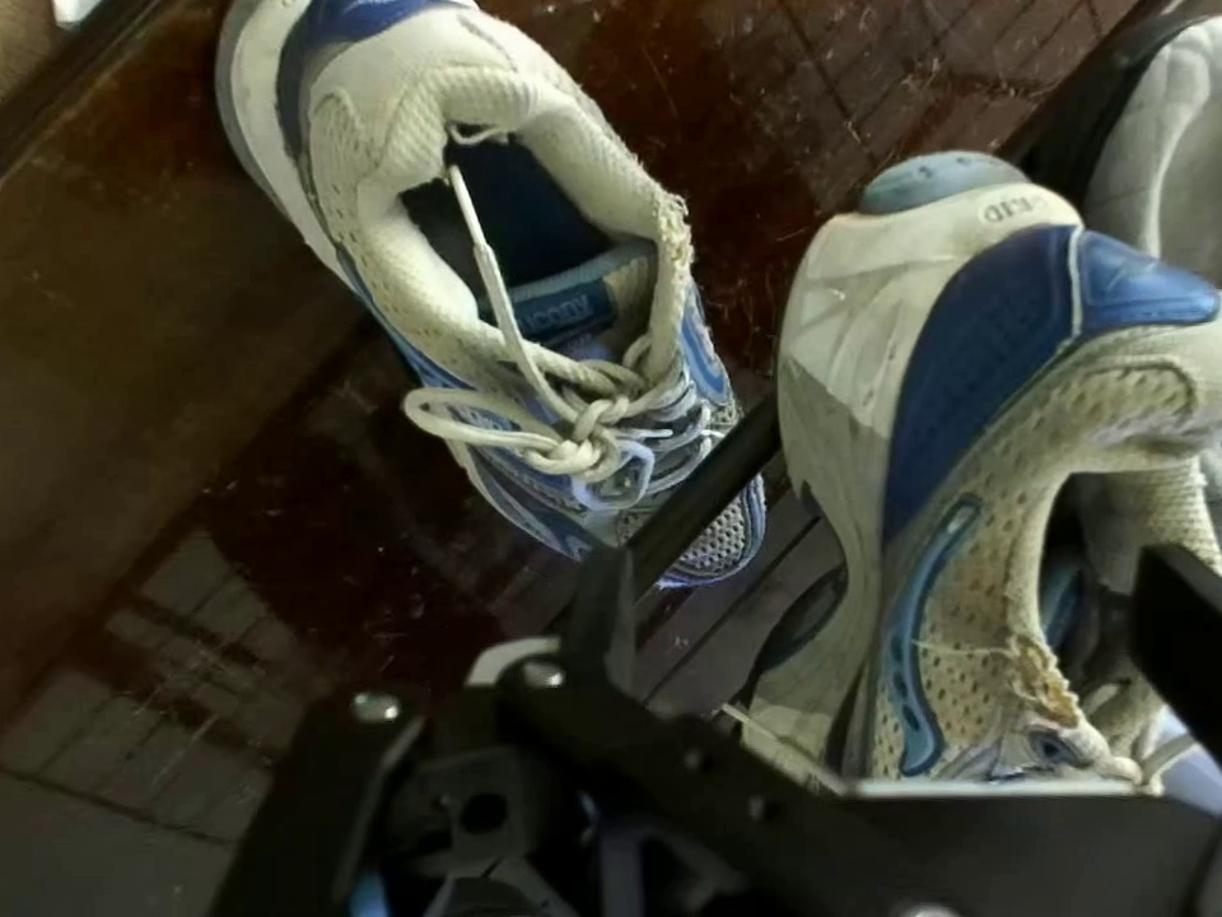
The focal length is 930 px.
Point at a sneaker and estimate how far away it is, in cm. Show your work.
Pixel: (457, 182)
Edges: (377, 318), (603, 116)
Apparent size = √((603 − 377)² + (318 − 116)²) = 303 px
Actual size ≈ 8.7 cm
Depth = focal length × actual size / apparent size = 930 × 8.7 / 303 = 26.7 cm
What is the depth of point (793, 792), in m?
0.087
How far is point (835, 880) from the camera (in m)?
0.074
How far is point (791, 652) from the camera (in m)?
0.285
